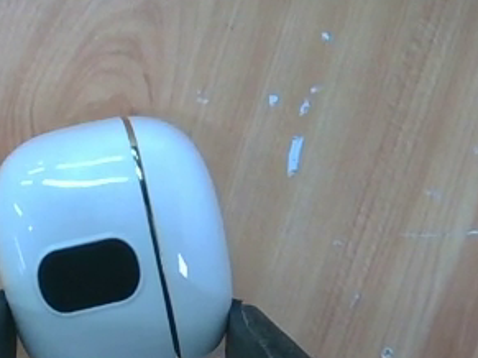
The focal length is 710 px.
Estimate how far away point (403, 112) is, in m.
0.161
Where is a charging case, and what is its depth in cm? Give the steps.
Pixel: (109, 237)
Edge pixels: (2, 278), (222, 229)
Size in the image = √((222 - 2)² + (278 - 229)²) = 225 px
Actual size ≈ 4.3 cm
Depth = focal length · actual size / size in the image = 710 · 4.3 / 225 = 13.6 cm
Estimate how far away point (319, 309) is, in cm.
16.6
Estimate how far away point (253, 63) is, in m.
0.155
